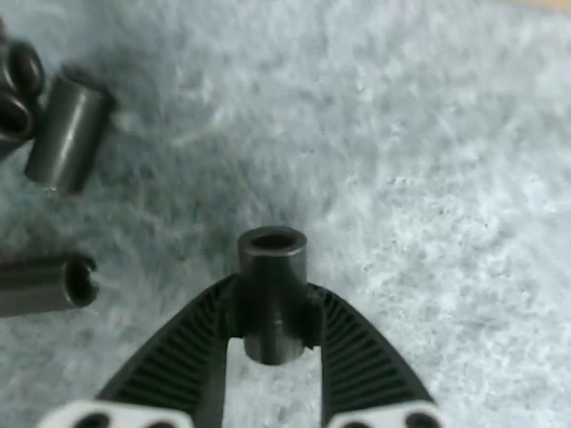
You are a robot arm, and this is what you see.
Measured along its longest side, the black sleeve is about 4 cm.
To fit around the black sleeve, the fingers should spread 2 cm.
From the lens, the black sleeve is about 11 cm away.
